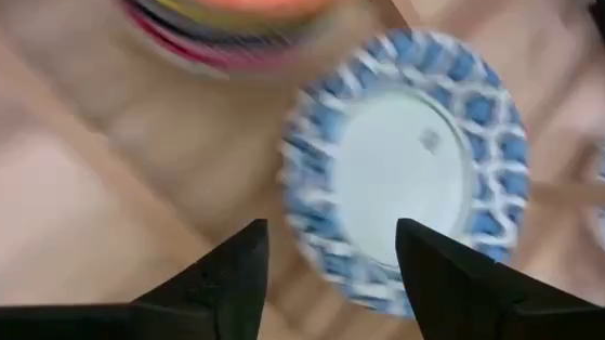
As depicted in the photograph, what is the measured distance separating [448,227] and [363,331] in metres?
0.10

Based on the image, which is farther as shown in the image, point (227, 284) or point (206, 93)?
point (206, 93)

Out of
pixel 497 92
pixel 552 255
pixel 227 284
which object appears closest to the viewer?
pixel 227 284

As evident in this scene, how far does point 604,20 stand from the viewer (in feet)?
1.31

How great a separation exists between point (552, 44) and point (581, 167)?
0.440 feet

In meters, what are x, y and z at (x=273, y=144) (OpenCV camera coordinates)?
(-0.019, -0.017, 0.234)

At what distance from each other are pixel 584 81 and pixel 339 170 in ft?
1.21

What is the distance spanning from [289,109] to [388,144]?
0.244 ft

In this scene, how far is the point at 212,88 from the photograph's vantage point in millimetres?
219

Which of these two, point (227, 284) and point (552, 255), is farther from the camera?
point (552, 255)

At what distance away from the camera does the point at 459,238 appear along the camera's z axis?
214mm

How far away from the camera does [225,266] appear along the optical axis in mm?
72

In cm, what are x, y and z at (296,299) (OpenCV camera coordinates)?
(-0.4, 8.7, 23.3)

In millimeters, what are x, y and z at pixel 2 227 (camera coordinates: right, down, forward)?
(-149, 29, 172)

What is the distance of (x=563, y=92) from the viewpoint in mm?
369

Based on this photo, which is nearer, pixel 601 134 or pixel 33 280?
pixel 33 280

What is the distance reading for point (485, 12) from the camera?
0.33 m

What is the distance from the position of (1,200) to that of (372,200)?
19.1cm

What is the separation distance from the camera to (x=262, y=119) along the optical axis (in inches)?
9.11

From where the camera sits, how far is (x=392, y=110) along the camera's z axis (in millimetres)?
203

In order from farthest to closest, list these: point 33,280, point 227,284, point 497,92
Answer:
1. point 497,92
2. point 33,280
3. point 227,284

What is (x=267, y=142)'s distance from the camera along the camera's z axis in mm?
232

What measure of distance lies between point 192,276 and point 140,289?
154mm
